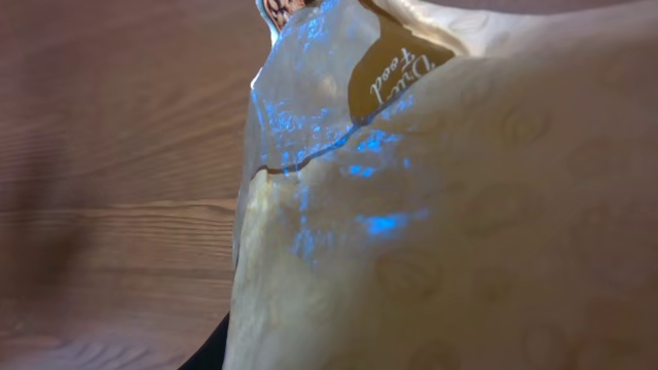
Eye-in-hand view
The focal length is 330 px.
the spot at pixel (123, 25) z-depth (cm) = 38.3
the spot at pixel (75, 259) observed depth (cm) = 40.6
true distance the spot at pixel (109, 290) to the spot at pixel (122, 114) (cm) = 20.6
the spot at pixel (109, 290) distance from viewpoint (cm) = 38.7
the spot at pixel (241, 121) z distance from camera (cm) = 33.2
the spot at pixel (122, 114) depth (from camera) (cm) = 38.2
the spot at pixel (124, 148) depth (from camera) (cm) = 38.1
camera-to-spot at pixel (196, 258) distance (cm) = 34.8
